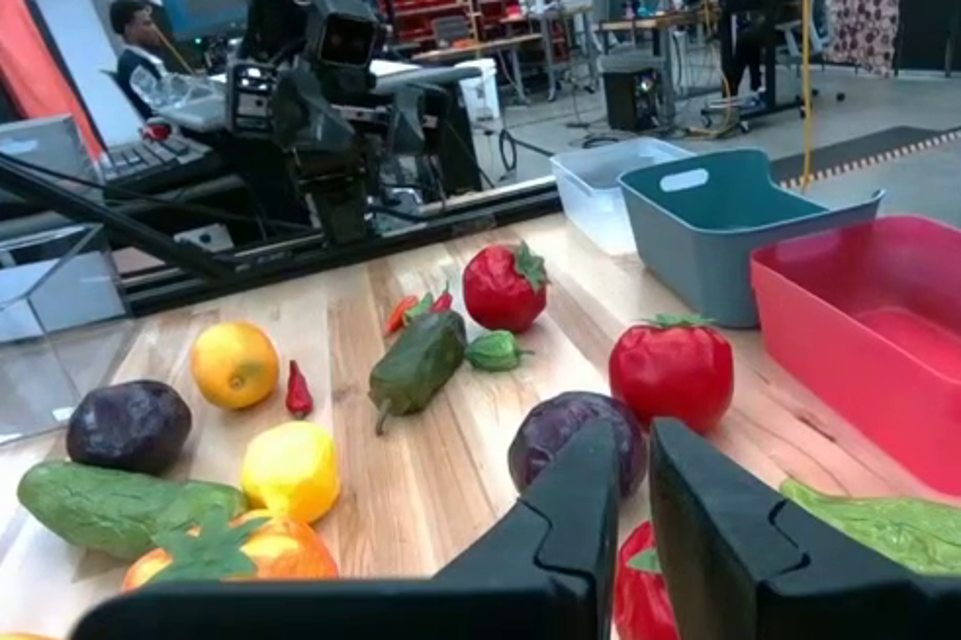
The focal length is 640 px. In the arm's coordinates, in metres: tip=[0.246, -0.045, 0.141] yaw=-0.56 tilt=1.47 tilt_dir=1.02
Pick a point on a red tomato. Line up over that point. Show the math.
Red tomato: at (670, 365)
Going straight down, the gripper lands: below the picture
Offset right in the picture ≈ 0.025 m
Offset up in the picture ≈ 0.195 m
Picture right, in the arm's axes = (cos(yaw), sin(yaw)) = (cos(-0.56), sin(-0.56)) = (0.847, -0.531)
Picture up, in the arm's axes = (-sin(yaw), cos(yaw)) = (0.531, 0.847)
Move = offset right * picture right + offset up * picture up = 0.025 * (0.847, -0.531) + 0.195 * (0.531, 0.847) = (0.125, 0.152) m
New position = tip + move = (0.246, -0.045) + (0.125, 0.152) = (0.371, 0.107) m
Length of the move = sqrt(0.125^2 + 0.152^2) = 0.197 m
Lined up to begin with (within 0.02 m)? 0.197 >= 0.02, so no
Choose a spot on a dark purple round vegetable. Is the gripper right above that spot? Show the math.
Dark purple round vegetable: at (130, 423)
Going straight down, the gripper lands: below the picture
Offset right in the picture ≈ -0.291 m
Offset up in the picture ≈ 0.223 m
Picture right, in the arm's axes = (cos(yaw), sin(yaw)) = (cos(-0.56), sin(-0.56)) = (0.847, -0.531)
Picture up, in the arm's axes = (-sin(yaw), cos(yaw)) = (0.531, 0.847)
Move = offset right * picture right + offset up * picture up = -0.291 * (0.847, -0.531) + 0.223 * (0.531, 0.847) = (-0.128, 0.343) m
New position = tip + move = (0.246, -0.045) + (-0.128, 0.343) = (0.118, 0.298) m
Length of the move = sqrt((-0.128)^2 + 0.343^2) = 0.366 m
Lined up (within 0.02 m)? 0.366 >= 0.02, so no
